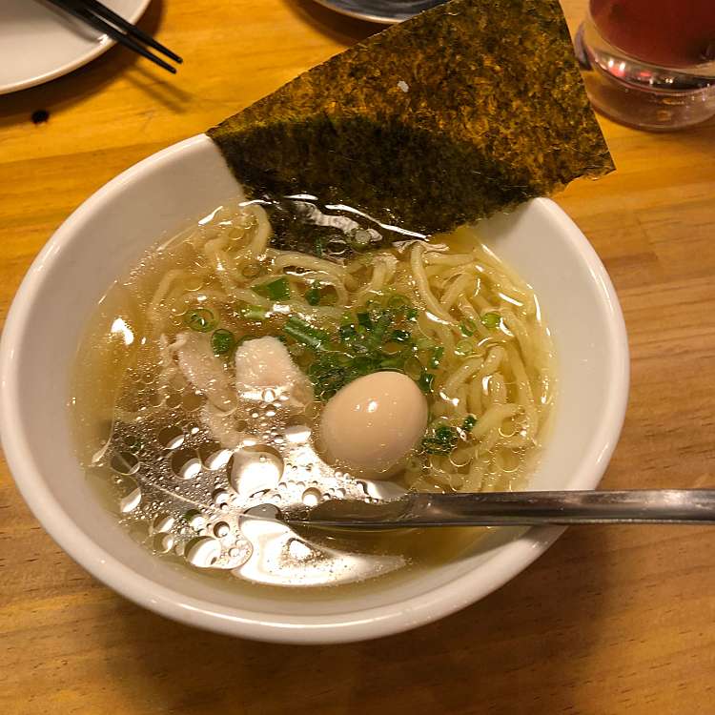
What depth would a depth sensor at the camera report for the chopped green onion near (305, 333) in mm? Just the number.
417
To grasp the soft-boiled egg near (374, 424), what opening width is needed in mm? Just the number.
42
